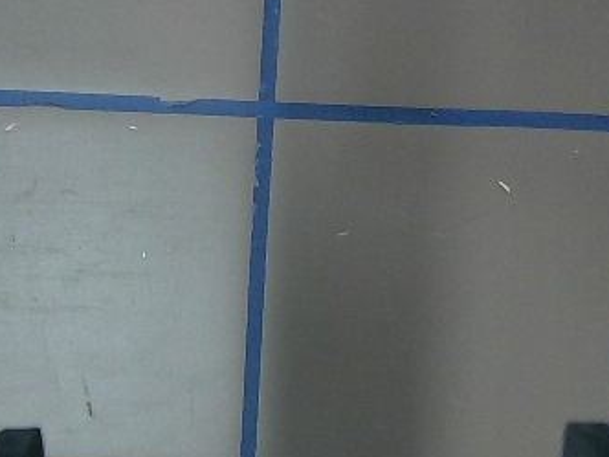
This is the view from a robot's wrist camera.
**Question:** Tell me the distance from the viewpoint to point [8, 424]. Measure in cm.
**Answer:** 53.3 cm

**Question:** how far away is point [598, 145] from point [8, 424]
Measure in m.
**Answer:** 0.405 m

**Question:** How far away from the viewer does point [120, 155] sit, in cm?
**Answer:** 51.0 cm

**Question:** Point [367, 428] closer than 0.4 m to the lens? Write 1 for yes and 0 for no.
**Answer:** 0

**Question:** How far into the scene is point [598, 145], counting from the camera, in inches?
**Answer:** 21.0 in

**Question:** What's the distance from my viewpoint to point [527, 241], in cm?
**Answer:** 54.0 cm

